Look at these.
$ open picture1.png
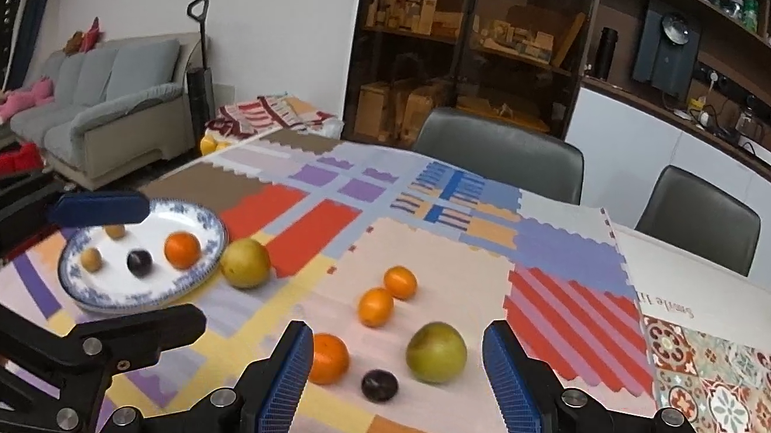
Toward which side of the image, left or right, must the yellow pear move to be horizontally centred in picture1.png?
right
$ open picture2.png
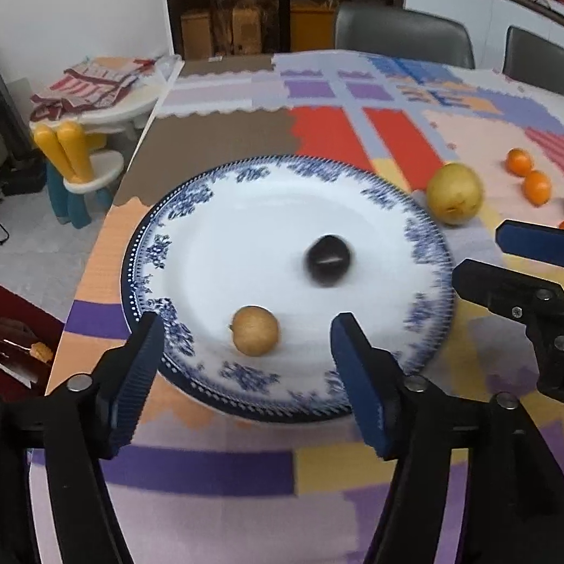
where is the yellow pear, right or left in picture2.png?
right
